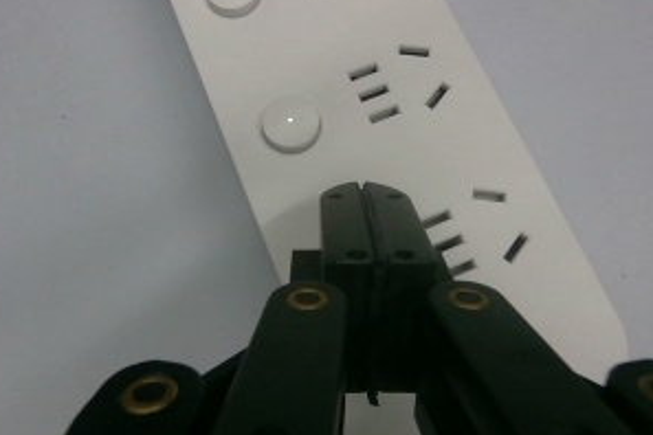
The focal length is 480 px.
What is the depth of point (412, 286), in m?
0.080
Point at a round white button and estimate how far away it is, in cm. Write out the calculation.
Location: (291, 119)
Endpoints: (262, 125), (319, 125)
Apparent size = 319 - 262 = 57 px
True size ≈ 1.4 cm
Distance = focal length · true size / apparent size = 480 · 1.4 / 57 = 11.8 cm
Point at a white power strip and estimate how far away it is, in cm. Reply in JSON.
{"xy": [352, 93], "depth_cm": 12.3}
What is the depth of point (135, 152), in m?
0.151
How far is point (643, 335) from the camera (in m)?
0.136
